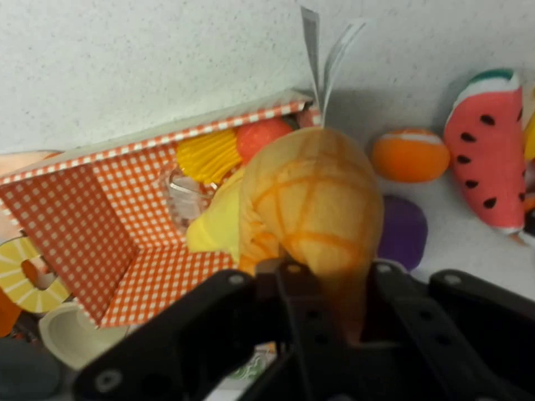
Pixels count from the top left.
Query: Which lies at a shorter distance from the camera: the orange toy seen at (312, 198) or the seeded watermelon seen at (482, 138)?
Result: the orange toy
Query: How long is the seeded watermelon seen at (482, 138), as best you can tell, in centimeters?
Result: 12 centimeters
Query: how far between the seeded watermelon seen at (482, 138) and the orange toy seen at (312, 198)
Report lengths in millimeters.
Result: 225 millimeters
